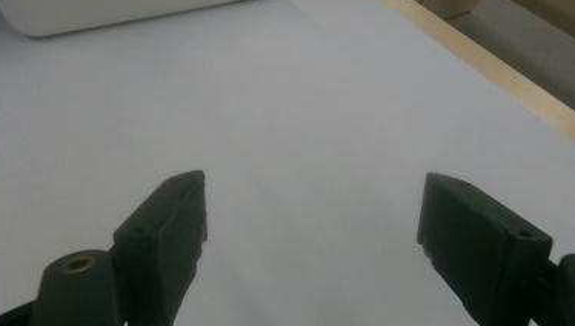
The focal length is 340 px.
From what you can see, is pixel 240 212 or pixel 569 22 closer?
pixel 240 212

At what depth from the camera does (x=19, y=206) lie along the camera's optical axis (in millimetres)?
191

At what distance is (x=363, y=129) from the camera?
0.910 ft

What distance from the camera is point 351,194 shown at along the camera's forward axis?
0.236 metres

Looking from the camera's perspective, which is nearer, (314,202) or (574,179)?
(314,202)

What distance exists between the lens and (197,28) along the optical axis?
0.322 metres

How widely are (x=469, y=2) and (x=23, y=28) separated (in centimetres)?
221.8

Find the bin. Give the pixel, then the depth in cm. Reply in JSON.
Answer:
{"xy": [125, 8], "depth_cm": 29.4}

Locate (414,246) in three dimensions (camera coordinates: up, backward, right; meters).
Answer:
(-0.055, -0.220, 0.084)

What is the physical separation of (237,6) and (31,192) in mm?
262

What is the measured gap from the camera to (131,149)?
22.7 cm

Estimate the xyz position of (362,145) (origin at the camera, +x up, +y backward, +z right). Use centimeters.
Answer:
(1.4, -26.6, 5.9)

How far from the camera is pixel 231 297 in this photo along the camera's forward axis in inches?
7.13

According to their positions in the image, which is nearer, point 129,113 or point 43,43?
point 129,113

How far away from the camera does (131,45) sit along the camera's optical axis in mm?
292

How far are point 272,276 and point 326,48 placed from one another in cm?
23.6

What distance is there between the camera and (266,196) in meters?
0.224

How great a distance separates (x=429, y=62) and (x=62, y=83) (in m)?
0.342
